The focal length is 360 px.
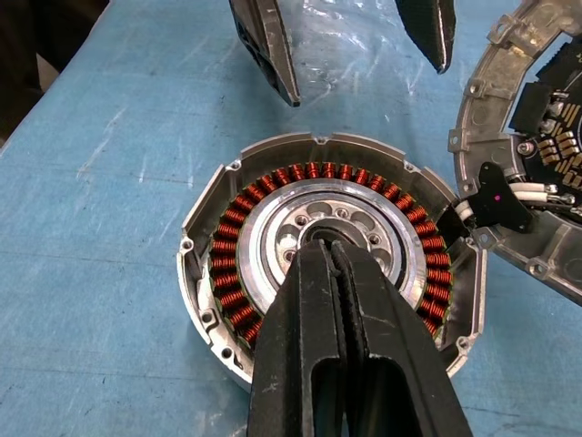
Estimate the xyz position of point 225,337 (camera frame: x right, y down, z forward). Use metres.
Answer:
(-0.017, 0.033, 0.101)

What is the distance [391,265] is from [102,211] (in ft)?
0.382

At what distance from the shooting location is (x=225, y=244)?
11.4 cm

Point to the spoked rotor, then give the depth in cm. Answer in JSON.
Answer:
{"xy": [332, 231], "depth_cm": 11.9}

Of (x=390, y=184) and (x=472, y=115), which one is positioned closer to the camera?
(x=472, y=115)

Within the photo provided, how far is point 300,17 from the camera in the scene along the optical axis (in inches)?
9.36

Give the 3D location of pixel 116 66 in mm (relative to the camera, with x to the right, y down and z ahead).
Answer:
(-96, -87, 202)

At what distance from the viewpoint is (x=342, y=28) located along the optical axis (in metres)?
0.235

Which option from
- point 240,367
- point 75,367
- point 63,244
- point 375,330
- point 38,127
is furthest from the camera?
point 38,127

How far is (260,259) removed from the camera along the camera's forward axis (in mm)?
110

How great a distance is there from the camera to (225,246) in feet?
0.372

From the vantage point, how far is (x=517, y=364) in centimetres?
12.7

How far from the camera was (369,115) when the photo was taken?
19.2 centimetres

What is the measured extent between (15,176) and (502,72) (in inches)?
7.51

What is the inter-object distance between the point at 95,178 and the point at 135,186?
1.9cm

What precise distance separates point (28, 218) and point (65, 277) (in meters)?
0.034

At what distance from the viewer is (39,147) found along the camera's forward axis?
167 millimetres
